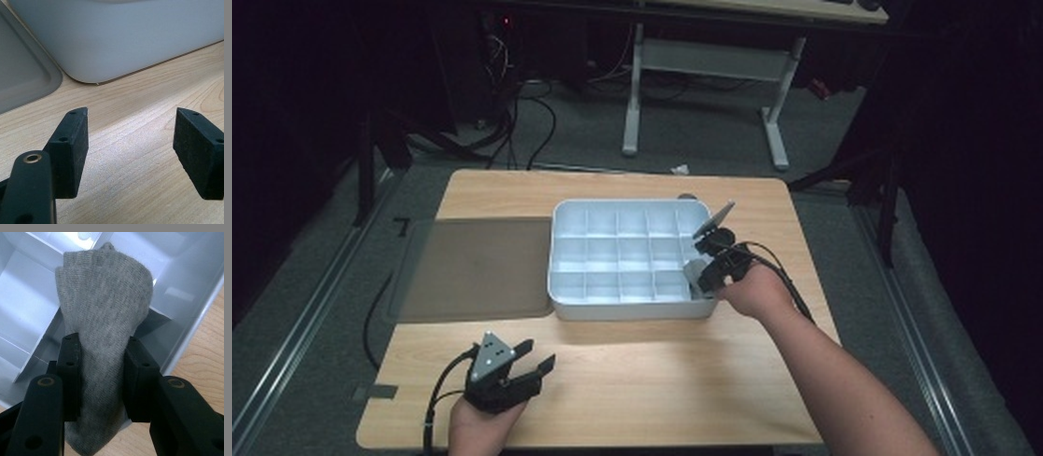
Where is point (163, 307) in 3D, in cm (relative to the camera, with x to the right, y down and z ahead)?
(3.4, -2.5, 14.4)

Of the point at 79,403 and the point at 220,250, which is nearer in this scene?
the point at 79,403

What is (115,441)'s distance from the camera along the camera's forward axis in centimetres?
17.9

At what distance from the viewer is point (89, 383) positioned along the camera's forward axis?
8.6 centimetres

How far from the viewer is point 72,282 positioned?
8.9cm

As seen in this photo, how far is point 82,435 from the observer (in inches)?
3.44

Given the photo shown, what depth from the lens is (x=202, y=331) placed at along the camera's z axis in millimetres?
185

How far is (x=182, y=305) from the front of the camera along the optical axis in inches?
4.69

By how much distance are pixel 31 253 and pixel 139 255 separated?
0.09 meters

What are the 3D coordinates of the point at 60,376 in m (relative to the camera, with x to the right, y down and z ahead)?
(-0.019, 0.012, 0.072)

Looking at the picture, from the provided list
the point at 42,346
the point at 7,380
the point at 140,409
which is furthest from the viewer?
the point at 42,346

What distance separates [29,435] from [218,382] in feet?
0.59

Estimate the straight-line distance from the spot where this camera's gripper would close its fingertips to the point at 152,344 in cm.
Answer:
3.6

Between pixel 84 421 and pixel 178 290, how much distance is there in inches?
3.92

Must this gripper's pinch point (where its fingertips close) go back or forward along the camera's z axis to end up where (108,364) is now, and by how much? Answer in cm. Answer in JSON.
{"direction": "back", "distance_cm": 2.6}

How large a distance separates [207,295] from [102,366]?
0.06 meters

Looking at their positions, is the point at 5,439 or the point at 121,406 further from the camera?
the point at 121,406

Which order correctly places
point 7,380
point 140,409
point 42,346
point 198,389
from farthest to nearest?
point 198,389 > point 42,346 > point 7,380 > point 140,409

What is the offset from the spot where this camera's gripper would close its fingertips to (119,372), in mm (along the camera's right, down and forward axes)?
(11, 6, -23)

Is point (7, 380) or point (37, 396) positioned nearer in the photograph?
point (37, 396)

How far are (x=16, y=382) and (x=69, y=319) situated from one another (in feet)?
0.17

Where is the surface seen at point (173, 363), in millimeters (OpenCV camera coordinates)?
(27, 9, 98)

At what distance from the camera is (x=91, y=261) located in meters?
0.08

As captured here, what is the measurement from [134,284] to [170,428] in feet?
0.18

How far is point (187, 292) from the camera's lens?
12.2 centimetres

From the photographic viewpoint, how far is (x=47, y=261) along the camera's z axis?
13.6cm

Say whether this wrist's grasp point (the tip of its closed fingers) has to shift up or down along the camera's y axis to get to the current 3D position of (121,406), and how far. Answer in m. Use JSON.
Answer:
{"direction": "down", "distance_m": 0.021}
